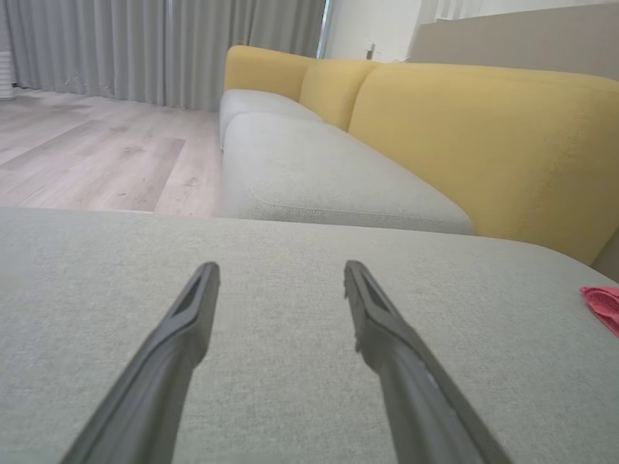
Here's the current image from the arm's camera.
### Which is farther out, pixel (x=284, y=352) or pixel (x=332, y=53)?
Checking pixel (x=284, y=352) against pixel (x=332, y=53), the farther from the camera turns out to be pixel (x=332, y=53).

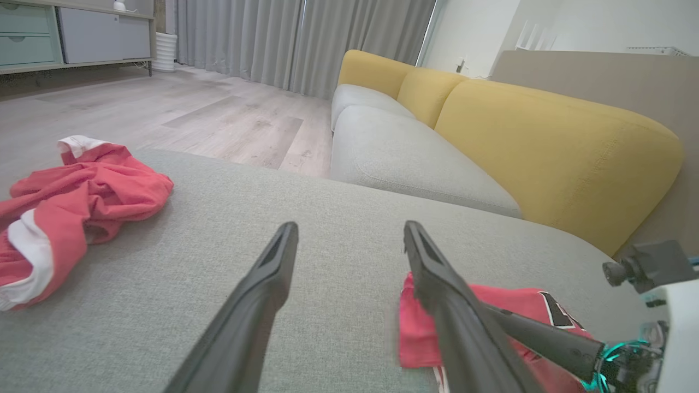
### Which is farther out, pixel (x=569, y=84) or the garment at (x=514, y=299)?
Checking pixel (x=569, y=84) against the garment at (x=514, y=299), the farther from the camera turns out to be pixel (x=569, y=84).

